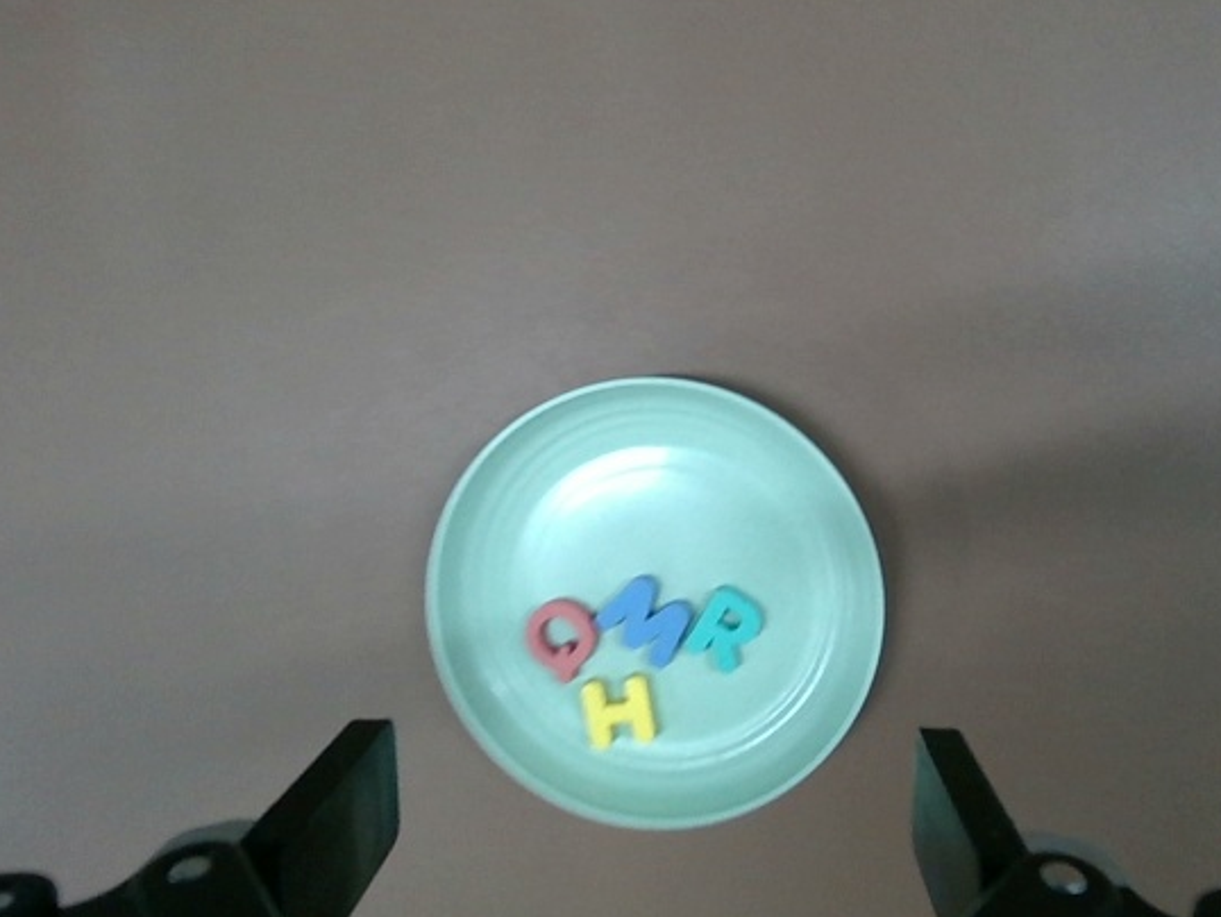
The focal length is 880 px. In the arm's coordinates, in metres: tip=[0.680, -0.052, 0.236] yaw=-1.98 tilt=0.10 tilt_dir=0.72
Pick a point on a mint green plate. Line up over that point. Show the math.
Mint green plate: pixel (677, 484)
Going straight down, the gripper lands at: (739, 553)
Gap right in the picture ≈ -0.027 m
Gap up in the picture ≈ 0.031 m
Picture right, in the arm's axes = (cos(yaw), sin(yaw)) = (cos(-1.98), sin(-1.98)) = (-0.398, -0.917)
Picture up, in the arm's axes = (-sin(yaw), cos(yaw)) = (0.917, -0.398)
Move = gap right × picture right + gap up × picture up = -0.027 × (-0.398, -0.917) + 0.031 × (0.917, -0.398) = (0.039, 0.012) m
Goal = tip + move = (0.680, -0.052) + (0.039, 0.012) = (0.719, -0.040) m
Distance to move = √(0.039² + 0.012²) = 0.041 m
Lined up to begin with (within 0.02 m)? 0.041 ≥ 0.02, so no
